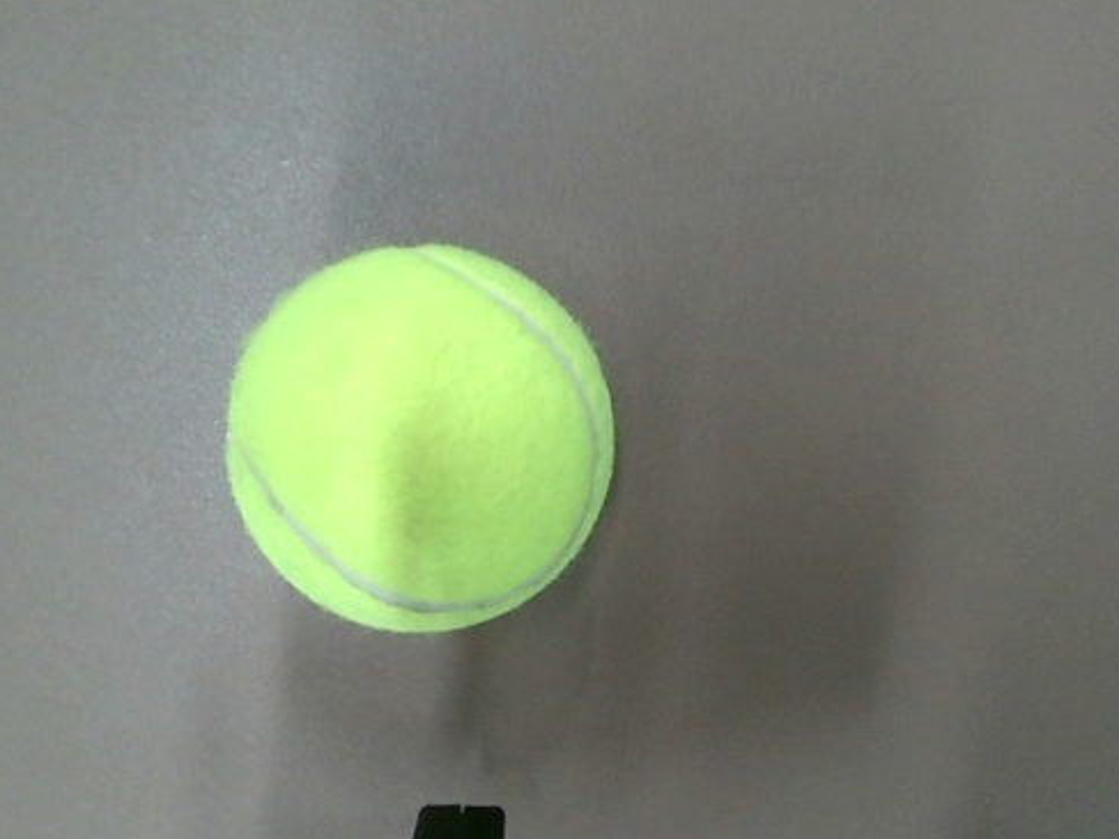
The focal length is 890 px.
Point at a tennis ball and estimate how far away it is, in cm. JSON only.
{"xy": [423, 428], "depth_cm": 12.9}
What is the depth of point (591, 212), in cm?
17.2
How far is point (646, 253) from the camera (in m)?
0.17
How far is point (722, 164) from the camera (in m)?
0.17
